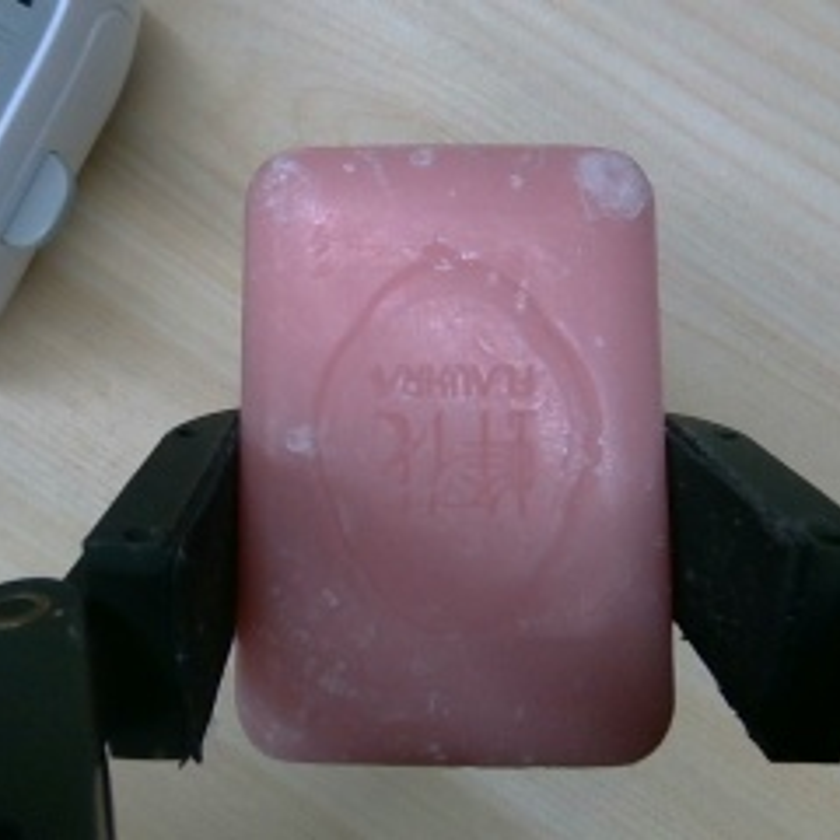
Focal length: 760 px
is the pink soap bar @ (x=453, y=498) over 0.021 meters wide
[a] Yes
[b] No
a
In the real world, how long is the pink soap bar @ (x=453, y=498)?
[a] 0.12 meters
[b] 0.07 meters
b
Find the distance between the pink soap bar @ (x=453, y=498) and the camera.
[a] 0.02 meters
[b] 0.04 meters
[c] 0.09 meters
c
